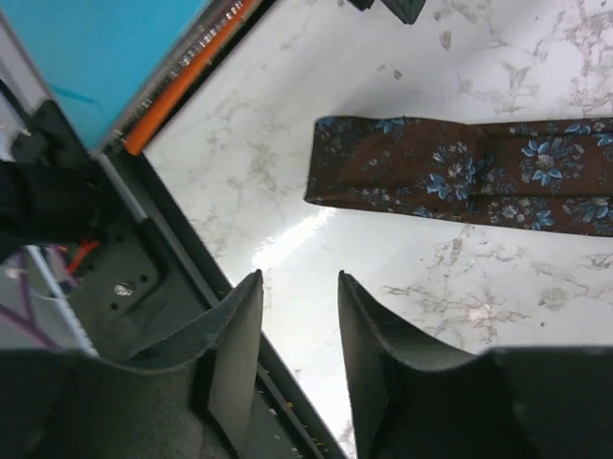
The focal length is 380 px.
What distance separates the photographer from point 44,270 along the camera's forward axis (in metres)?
0.348

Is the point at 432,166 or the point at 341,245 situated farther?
the point at 341,245

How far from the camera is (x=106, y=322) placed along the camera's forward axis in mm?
317

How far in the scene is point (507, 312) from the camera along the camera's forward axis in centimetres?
22.0

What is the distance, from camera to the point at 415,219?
0.776ft

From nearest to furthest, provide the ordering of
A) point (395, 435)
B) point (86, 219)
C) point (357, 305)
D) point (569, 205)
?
point (395, 435), point (357, 305), point (569, 205), point (86, 219)

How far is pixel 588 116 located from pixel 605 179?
1.56 inches

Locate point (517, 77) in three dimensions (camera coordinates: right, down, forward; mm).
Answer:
(124, -89, 215)

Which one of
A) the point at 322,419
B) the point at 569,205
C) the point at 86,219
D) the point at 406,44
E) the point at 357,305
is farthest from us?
the point at 86,219

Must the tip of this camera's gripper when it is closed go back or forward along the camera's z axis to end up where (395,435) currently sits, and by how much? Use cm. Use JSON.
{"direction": "back", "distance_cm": 8.4}

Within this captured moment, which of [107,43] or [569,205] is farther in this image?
[107,43]

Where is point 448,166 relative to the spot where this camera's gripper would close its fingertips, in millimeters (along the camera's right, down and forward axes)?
(70, -51, 26)

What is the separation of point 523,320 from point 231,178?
0.703 ft

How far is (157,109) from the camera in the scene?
0.923ft

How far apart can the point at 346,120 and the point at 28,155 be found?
0.300 meters

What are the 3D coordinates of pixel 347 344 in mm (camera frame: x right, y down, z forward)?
(14, 37, 120)

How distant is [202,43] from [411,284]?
8.49 inches

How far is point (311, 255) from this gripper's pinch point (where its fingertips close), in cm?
11.2

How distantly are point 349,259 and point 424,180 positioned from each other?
0.296 feet

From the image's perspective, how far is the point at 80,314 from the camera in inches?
12.90

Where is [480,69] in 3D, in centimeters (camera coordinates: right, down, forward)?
(10.5, -9.6, 22.1)

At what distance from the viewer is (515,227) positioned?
212 millimetres

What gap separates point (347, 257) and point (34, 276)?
0.991 feet

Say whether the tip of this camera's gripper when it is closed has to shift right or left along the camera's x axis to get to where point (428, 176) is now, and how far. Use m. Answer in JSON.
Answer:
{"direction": "right", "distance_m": 0.061}

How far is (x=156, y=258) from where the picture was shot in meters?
0.299

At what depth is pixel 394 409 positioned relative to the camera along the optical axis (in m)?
0.062

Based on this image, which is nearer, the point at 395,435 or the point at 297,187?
the point at 395,435
